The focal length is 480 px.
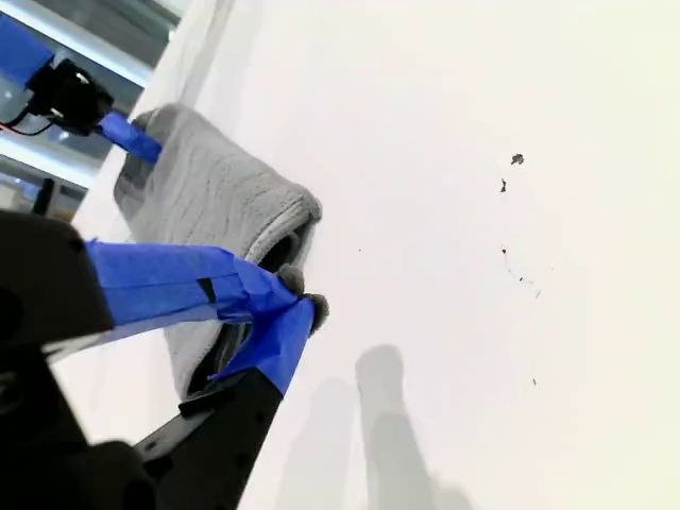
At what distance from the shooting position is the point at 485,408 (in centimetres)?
12.0

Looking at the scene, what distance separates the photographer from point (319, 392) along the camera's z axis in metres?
0.17

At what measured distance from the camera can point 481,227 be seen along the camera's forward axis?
0.14m

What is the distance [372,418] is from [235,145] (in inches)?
8.22

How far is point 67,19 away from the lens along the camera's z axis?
7.949 ft

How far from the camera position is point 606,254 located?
11.0 centimetres

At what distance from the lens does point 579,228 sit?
0.12 m

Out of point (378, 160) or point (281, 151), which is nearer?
point (378, 160)

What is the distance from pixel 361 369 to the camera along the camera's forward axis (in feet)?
0.51

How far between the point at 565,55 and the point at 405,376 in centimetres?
10.2

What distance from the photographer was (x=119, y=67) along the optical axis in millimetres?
2632

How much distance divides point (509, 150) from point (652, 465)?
8.6 cm

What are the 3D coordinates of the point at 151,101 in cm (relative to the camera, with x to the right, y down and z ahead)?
(-21.1, -16.8, 52.9)

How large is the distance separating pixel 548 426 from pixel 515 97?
0.09 m

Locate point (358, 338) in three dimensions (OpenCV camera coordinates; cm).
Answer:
(0.5, 2.8, 16.2)

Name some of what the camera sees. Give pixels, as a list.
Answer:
- towel (213, 202)

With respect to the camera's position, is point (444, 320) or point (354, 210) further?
point (354, 210)

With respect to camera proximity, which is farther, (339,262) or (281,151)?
(281,151)
